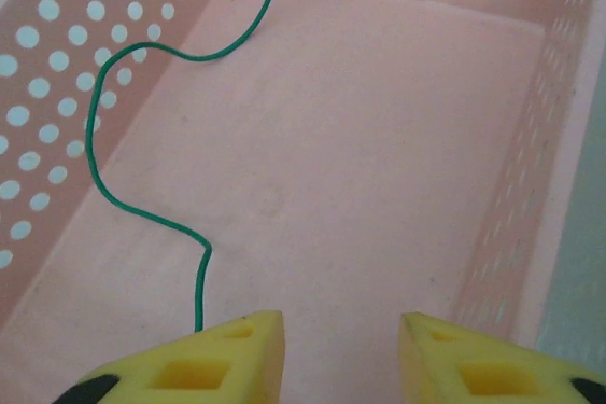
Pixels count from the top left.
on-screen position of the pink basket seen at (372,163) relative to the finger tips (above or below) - above
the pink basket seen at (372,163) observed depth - 19.6 centimetres
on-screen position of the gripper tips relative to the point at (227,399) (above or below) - above
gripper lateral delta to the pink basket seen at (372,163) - right 1.5 centimetres
